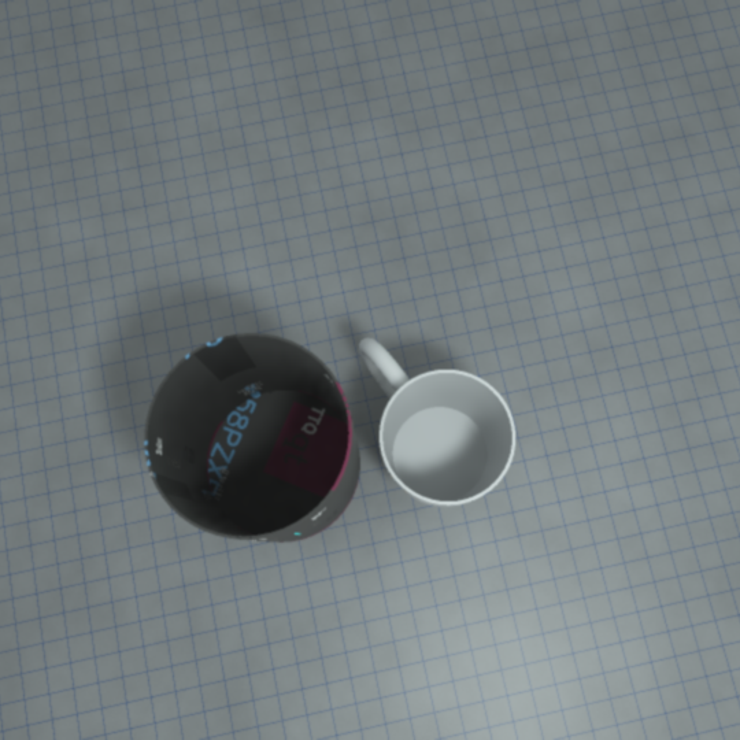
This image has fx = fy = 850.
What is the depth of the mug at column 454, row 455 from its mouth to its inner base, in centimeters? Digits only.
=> 7.4
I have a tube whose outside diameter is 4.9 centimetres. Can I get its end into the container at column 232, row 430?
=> yes
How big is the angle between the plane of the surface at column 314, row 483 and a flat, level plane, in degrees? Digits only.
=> 0
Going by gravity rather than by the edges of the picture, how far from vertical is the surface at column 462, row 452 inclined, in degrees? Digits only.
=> 90
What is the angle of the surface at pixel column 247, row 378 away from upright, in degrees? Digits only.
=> 1
